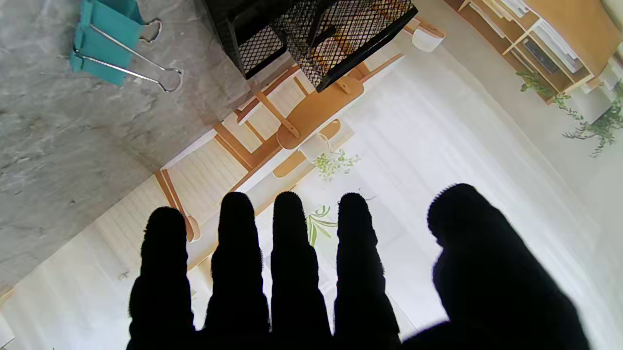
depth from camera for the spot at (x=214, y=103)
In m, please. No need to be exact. 0.38 metres
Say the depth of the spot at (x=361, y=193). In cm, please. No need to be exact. 44 centimetres
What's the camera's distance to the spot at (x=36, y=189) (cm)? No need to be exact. 25 centimetres
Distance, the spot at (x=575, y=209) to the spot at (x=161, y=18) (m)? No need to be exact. 0.61 metres
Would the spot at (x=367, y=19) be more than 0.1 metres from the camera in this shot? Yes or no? yes
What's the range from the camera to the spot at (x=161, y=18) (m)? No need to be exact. 0.18 metres
